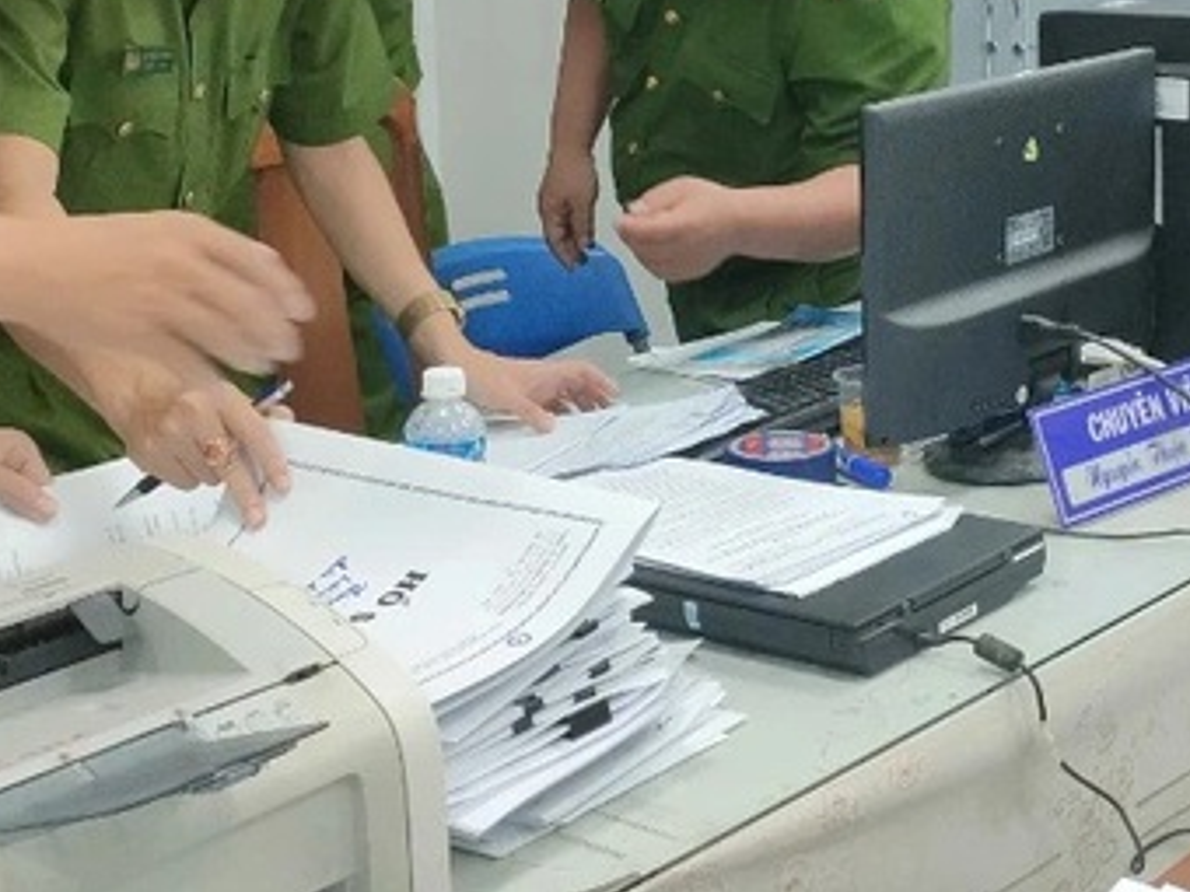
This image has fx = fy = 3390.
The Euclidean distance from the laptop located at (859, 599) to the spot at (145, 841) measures 70 centimeters.
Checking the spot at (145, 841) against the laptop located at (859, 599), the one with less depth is the spot at (145, 841).
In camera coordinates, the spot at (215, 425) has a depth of 245 centimeters.
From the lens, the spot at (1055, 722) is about 259 centimeters away.
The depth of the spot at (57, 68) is 287 centimeters.
